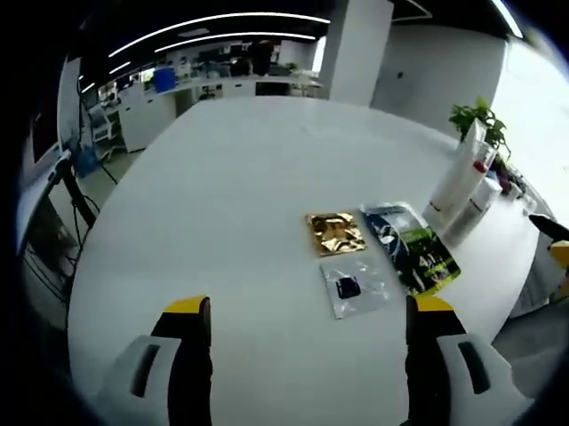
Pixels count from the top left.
distance camera the round white table near (222, 177) Answer: About 10.9 in
Range to the point at (304, 113)? Answer: About 24.1 in
Depth reading at the point at (448, 201)? Answer: About 8.8 in
Which has the larger depth value, the point at (372, 105) or the point at (247, 219)? Answer: The point at (372, 105)
At what distance from the camera does the point at (388, 244) appear? Answer: About 8.6 in
Which object lies further away from the lens, the point at (428, 198) or the point at (192, 201)? Answer: The point at (428, 198)
